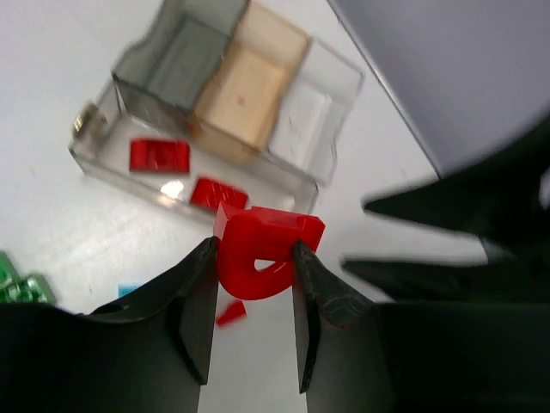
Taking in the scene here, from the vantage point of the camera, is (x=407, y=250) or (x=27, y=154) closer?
(x=27, y=154)

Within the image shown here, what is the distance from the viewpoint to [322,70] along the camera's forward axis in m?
0.442

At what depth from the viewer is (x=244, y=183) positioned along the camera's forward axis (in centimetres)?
39.6

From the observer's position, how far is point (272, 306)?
1.249 ft

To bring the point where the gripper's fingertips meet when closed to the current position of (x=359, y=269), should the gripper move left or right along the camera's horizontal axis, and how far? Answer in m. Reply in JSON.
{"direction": "right", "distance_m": 0.056}

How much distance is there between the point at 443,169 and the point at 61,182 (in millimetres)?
504

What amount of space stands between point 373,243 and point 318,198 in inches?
3.71

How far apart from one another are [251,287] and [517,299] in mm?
99

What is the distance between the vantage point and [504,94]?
430mm

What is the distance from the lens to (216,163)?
38.9cm

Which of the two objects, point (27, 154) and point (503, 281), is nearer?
point (503, 281)

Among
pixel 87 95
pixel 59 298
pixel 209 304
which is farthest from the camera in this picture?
pixel 87 95

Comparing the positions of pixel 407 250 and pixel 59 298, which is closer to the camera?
pixel 59 298

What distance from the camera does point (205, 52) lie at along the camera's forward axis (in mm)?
406

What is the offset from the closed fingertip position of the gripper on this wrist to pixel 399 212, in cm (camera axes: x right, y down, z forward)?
(8.9, -1.5, 6.7)

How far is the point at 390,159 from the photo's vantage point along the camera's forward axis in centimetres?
47.2

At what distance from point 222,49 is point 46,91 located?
199 mm

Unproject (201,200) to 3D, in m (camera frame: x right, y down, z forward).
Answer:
(-0.072, -0.009, 0.362)

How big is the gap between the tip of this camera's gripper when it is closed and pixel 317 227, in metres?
0.029

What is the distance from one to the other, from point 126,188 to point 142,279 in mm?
96

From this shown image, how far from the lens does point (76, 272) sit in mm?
324

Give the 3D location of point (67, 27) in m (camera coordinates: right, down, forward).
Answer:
(-0.218, -0.198, 0.362)

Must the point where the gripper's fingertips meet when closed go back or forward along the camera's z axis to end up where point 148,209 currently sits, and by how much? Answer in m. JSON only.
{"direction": "forward", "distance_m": 0.207}

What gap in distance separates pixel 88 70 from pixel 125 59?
6.6cm

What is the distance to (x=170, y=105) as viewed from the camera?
31.7cm

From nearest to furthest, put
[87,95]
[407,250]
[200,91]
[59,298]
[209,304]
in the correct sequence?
[209,304] → [59,298] → [87,95] → [200,91] → [407,250]

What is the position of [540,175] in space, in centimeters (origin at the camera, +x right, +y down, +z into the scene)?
(12.6, -1.6, 15.5)
